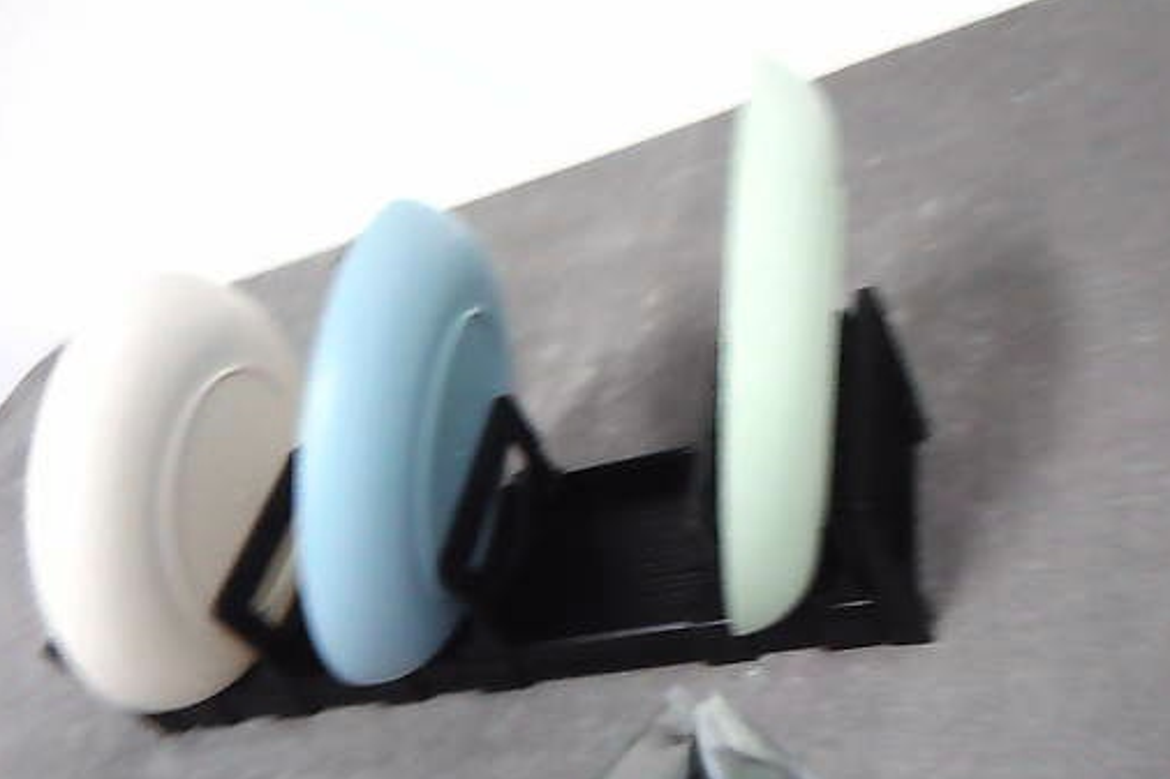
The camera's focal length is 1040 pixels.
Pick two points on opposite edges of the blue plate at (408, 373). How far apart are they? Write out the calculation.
Actual span ≈ 17.8 cm
Edges: (345, 678), (444, 215)
Apparent span = √((444 - 345)² + (678 - 215)²) = 473 px
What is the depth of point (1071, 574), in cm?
38.0
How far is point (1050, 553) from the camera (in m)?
0.389
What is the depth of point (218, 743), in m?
0.517
